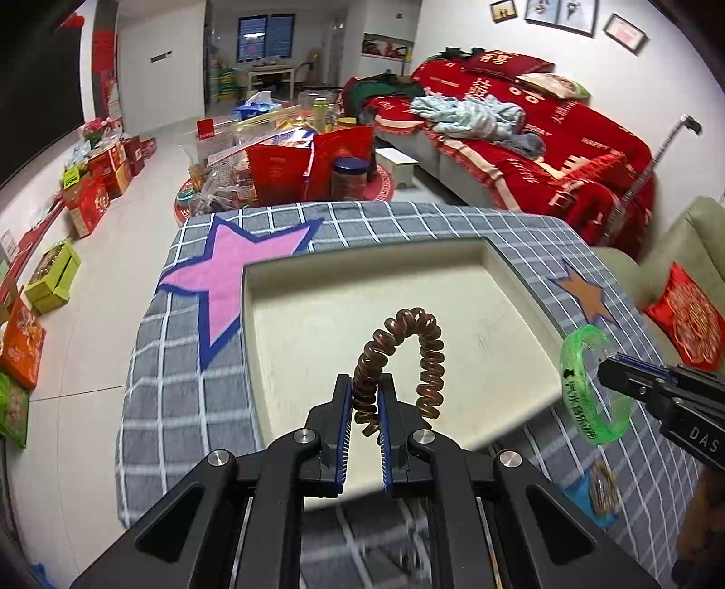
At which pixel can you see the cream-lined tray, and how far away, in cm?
(362,290), 28.4 cm

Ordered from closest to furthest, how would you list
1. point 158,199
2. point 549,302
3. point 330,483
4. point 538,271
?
point 330,483 → point 549,302 → point 538,271 → point 158,199

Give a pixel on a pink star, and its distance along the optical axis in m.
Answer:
[222,276], 0.279 m

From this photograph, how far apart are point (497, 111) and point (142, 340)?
1.968 metres

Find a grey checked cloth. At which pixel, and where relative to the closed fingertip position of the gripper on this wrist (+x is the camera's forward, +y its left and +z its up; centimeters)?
(190, 389), offset (6.4, 14.6, -3.1)

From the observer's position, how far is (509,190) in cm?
100.8

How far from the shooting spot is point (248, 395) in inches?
7.91

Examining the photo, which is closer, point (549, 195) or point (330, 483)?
point (330, 483)

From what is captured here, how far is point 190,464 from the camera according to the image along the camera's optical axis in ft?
0.510

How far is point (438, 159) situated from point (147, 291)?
5.388 feet

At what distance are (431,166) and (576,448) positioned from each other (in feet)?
5.507

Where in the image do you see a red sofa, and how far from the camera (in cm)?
(533, 115), 122.0 cm

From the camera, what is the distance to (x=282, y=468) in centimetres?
6.0

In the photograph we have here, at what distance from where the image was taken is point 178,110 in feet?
8.738

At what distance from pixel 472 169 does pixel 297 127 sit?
84.6cm

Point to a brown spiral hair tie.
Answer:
[410, 351]

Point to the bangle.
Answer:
(585, 386)

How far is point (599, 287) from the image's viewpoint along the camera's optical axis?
1.220 feet

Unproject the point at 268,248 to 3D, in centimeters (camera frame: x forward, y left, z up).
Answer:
(32.0, 11.9, 7.5)

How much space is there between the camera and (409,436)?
2.96 inches

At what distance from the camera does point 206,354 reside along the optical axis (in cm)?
21.7

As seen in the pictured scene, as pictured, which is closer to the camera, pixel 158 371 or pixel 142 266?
pixel 158 371

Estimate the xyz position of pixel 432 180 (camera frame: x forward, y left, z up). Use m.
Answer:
(1.682, -0.446, 0.863)
